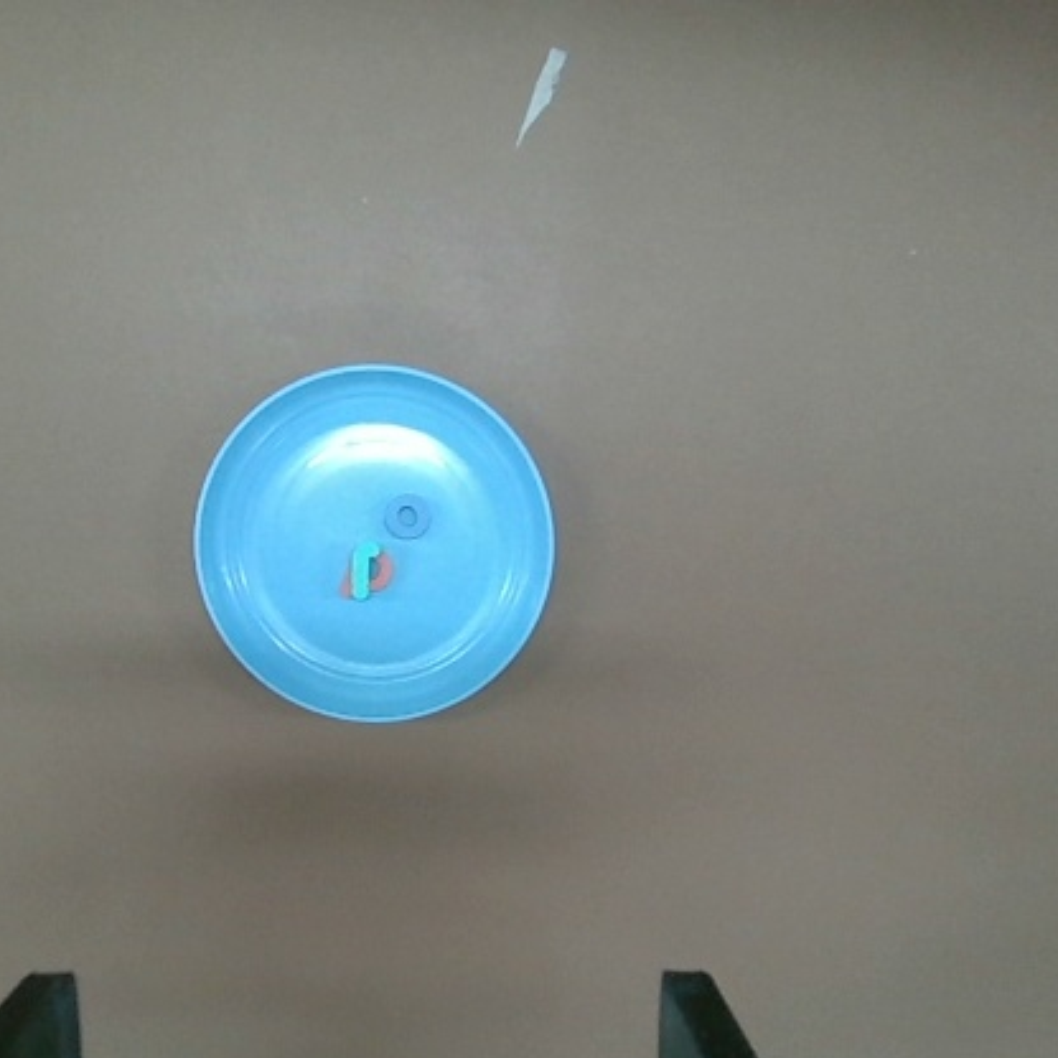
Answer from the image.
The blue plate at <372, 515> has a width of 7.7 in.
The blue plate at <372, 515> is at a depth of 22.0 in.
